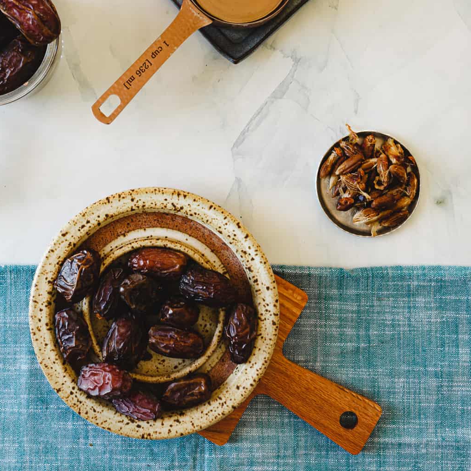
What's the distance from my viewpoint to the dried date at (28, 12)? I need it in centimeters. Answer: about 63.3 centimeters
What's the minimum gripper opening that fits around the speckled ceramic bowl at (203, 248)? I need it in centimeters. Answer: about 18.1 centimeters
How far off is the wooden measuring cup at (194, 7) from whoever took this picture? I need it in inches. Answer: about 26.1 inches
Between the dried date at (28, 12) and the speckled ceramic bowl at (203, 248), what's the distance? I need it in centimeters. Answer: about 21.3 centimeters
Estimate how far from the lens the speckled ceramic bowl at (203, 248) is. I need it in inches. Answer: about 26.7 inches
